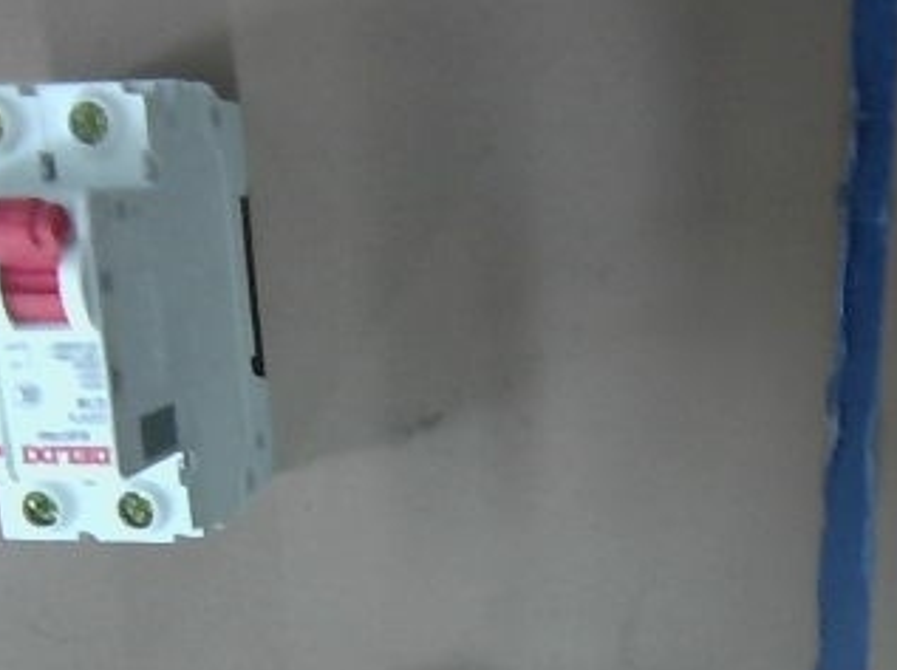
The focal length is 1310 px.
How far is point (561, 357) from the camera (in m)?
0.257
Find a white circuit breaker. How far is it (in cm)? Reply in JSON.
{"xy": [63, 301], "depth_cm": 19.4}
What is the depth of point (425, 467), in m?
0.266
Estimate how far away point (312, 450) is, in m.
0.268
